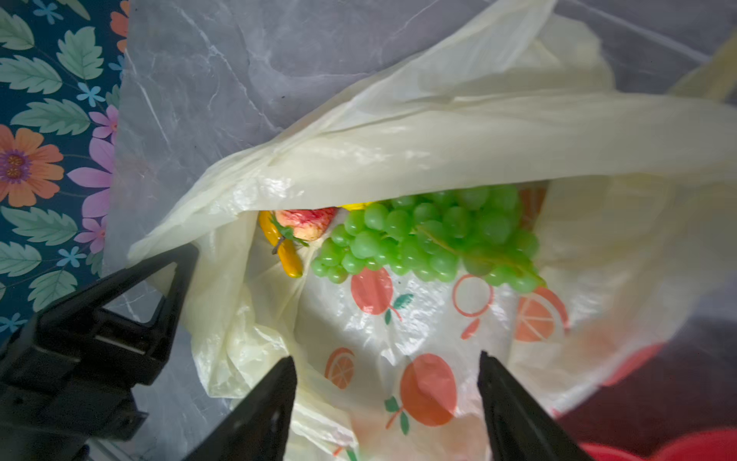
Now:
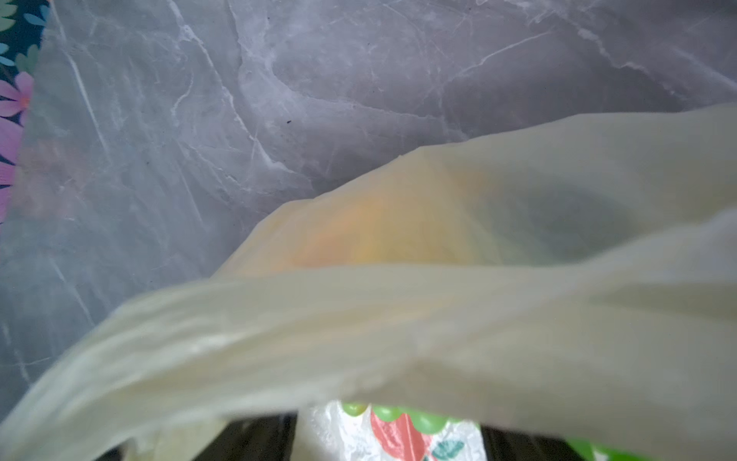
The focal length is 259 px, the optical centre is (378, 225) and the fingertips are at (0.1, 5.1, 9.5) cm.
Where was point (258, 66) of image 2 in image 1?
[260, 62]
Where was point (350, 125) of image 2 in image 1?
[323, 90]
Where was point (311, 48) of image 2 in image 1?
[293, 42]
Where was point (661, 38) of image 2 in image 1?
out of view
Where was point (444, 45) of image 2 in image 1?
[380, 20]
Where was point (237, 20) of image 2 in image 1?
[244, 34]
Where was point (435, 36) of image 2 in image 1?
[374, 14]
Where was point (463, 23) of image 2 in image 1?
[391, 2]
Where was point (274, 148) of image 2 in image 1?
[275, 118]
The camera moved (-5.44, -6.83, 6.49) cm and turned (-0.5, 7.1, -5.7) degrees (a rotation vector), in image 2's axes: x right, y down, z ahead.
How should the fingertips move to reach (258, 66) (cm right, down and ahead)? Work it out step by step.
In image 1: (260, 62)
Lens distortion: small, but non-square pixels can throw off triangulation
Depth by eye ≈ 20.6 cm
Right of the camera ≈ -9.6 cm
Down from the camera ≈ -11.9 cm
From the fingertips = (right, down, depth) − fingertips = (-9.6, -11.9, 20.6) − (0.1, 5.1, 9.5) = (-9.7, -17.0, 11.1) cm
If I closed now, would that point be between the fingertips? no
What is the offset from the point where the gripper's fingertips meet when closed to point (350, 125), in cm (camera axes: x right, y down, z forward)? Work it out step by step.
In image 1: (323, 90)
Lens distortion: small, but non-square pixels can throw off triangulation
Depth by eye ≈ 18.4 cm
Right of the camera ≈ -2.0 cm
Down from the camera ≈ -6.7 cm
From the fingertips = (right, down, depth) − fingertips = (-2.0, -6.7, 18.4) − (0.1, 5.1, 9.5) = (-2.1, -11.8, 8.9) cm
If I closed now, would that point be between the fingertips? no
